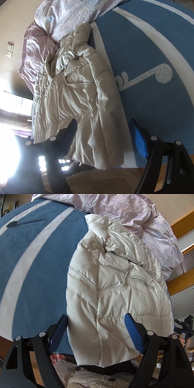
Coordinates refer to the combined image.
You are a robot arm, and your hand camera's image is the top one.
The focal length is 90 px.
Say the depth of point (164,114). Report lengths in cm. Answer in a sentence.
The camera is 9.7 cm from point (164,114).

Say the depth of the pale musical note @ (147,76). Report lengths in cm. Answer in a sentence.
The camera is 12.5 cm from the pale musical note @ (147,76).

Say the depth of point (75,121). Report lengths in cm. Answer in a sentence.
The camera is 11.4 cm from point (75,121).

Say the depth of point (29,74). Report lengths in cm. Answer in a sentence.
The camera is 61.0 cm from point (29,74).

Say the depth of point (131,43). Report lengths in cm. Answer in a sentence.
The camera is 15.7 cm from point (131,43).

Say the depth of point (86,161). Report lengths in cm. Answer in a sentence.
The camera is 11.7 cm from point (86,161).

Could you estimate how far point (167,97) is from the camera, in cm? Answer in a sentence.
It's about 9.8 cm away.

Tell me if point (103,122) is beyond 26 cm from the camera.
No.

